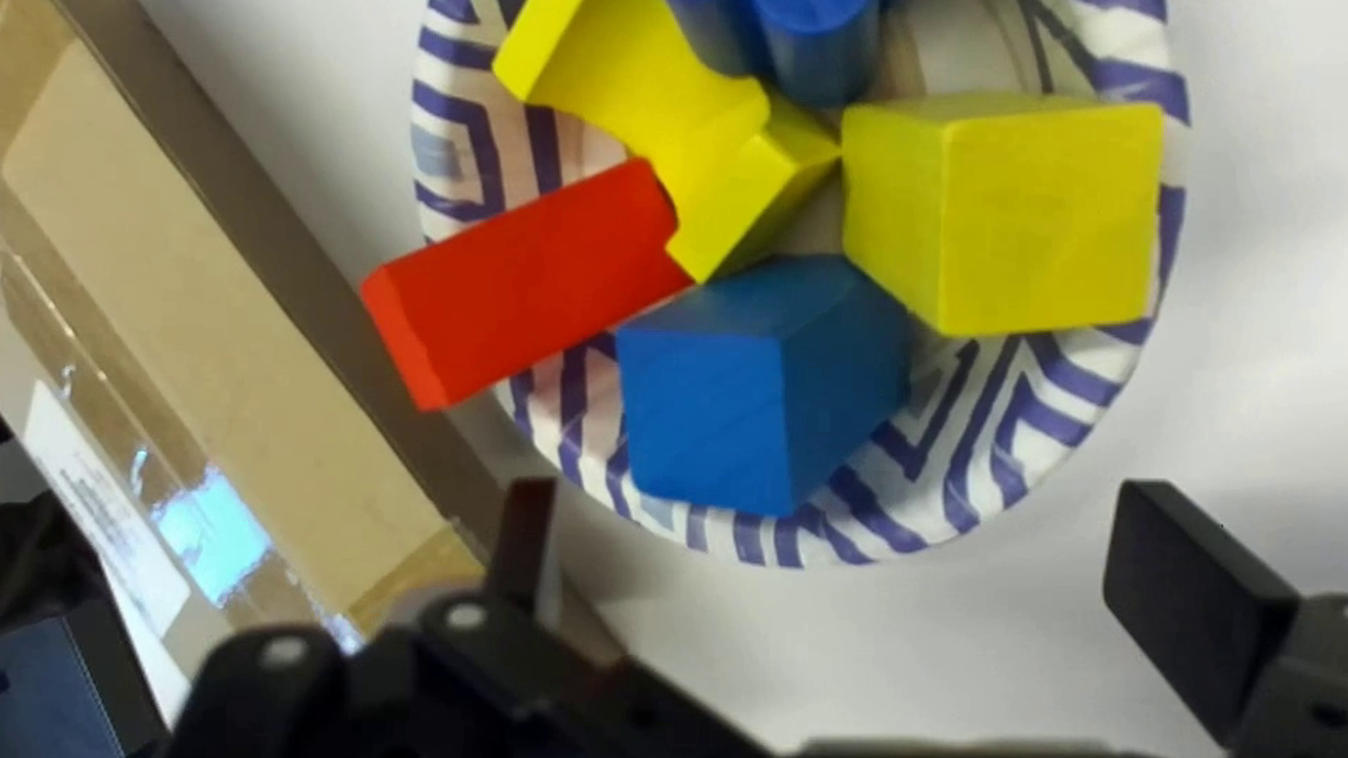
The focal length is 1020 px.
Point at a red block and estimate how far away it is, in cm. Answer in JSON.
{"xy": [531, 282], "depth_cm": 18.9}
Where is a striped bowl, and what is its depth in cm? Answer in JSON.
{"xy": [937, 495], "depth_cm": 17.6}
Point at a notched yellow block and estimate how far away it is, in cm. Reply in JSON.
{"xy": [644, 56], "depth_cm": 18.9}
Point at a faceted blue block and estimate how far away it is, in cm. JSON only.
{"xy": [761, 378], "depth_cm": 15.1}
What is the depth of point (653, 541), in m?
0.26
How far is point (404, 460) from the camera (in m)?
0.22
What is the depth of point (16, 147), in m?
0.24
